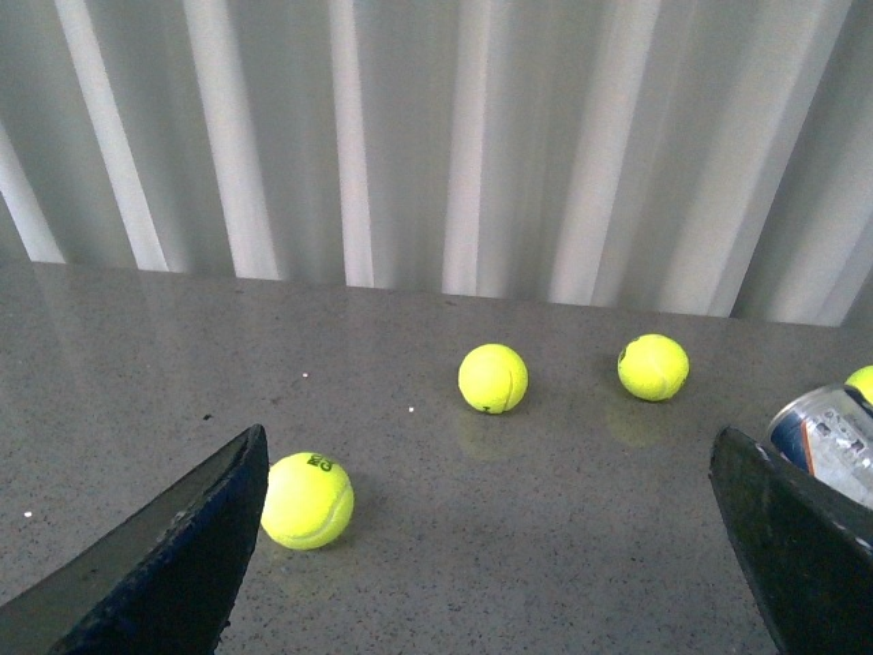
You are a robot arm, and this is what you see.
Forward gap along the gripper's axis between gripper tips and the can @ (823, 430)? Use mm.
163
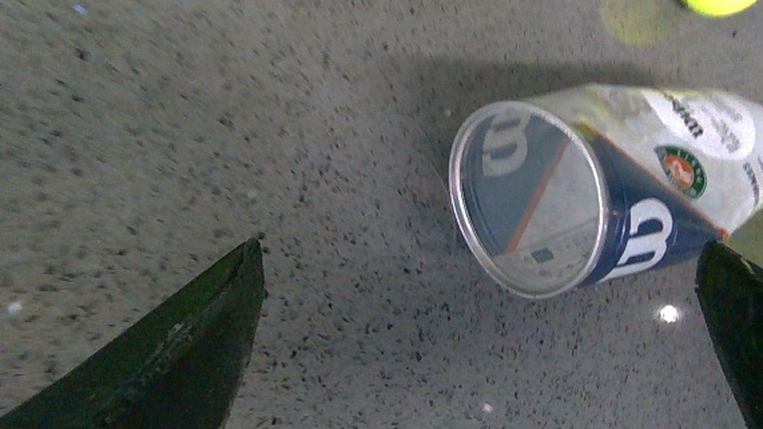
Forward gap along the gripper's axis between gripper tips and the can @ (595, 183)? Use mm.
71
